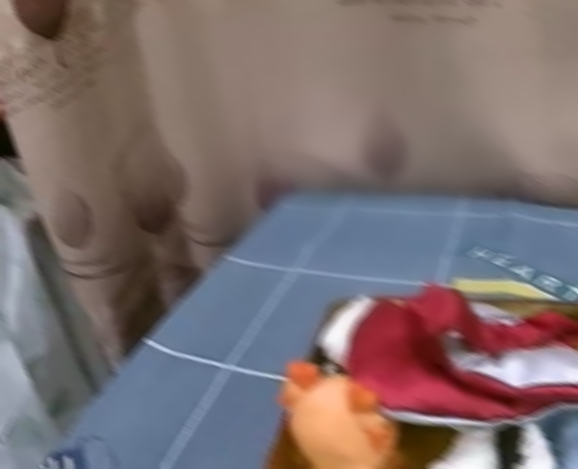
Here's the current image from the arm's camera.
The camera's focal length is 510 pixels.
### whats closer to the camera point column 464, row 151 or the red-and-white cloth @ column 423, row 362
The red-and-white cloth @ column 423, row 362.

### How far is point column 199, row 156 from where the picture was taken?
Around 576 mm.

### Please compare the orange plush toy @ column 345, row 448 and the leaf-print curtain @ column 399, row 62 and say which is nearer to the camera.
The orange plush toy.

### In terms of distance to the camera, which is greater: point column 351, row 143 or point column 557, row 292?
Point column 351, row 143.

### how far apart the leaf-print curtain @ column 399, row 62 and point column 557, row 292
Around 268 mm.

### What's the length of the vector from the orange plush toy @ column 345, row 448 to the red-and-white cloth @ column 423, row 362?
Around 50 mm.

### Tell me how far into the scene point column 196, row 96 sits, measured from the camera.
Around 544 mm.

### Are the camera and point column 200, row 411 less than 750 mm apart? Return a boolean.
True

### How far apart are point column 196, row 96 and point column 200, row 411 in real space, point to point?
Around 360 mm.

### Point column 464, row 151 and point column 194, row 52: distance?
Around 300 mm.

